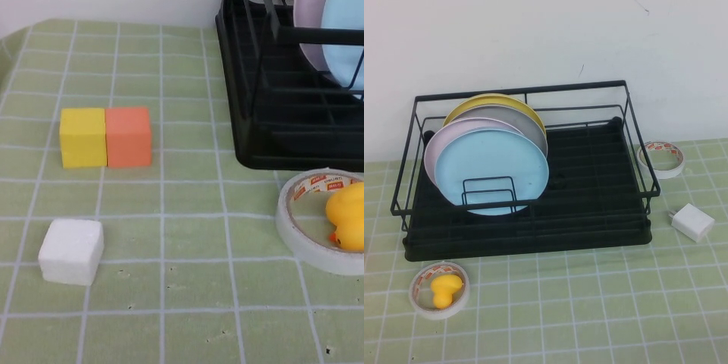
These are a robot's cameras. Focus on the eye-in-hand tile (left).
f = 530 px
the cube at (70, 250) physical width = 3.9 cm
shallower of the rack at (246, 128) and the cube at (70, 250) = the cube
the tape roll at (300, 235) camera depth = 38.8 cm
